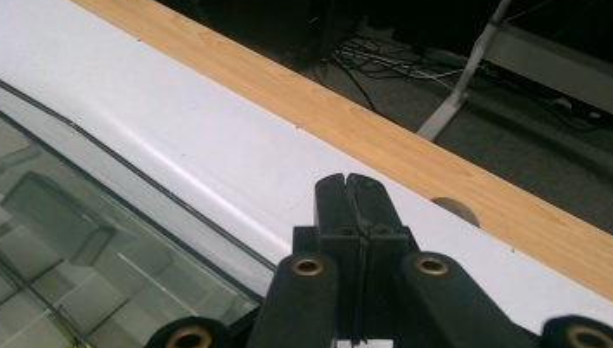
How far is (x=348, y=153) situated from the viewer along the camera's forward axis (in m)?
0.354

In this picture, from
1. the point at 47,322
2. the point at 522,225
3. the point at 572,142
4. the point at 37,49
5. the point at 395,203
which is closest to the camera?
the point at 47,322

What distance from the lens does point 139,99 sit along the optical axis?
33.0 centimetres

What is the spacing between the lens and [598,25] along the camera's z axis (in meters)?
1.407

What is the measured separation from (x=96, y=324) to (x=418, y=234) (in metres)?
0.211

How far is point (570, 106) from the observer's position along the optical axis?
67.93 inches

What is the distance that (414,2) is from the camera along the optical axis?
1.820m

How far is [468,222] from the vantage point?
31.7 centimetres

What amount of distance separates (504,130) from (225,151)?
154.4 centimetres

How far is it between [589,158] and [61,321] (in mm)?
1858

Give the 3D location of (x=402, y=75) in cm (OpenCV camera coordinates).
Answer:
(44.5, -45.5, 173.9)

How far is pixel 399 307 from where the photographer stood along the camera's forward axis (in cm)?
7.2

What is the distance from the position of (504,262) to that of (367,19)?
1.940 meters

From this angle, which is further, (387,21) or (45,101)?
(387,21)

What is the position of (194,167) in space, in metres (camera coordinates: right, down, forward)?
(-0.085, -0.005, 0.287)

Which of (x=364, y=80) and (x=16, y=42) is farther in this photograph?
(x=364, y=80)

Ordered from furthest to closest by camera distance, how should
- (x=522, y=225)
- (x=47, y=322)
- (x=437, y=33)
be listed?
(x=437, y=33) > (x=522, y=225) > (x=47, y=322)

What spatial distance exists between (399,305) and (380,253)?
0.012 m

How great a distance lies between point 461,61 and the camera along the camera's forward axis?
6.212ft

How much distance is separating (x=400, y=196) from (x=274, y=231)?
0.107 meters

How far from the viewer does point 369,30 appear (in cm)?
199.5

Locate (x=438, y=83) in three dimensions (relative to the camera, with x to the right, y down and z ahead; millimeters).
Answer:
(615, -417, 1740)
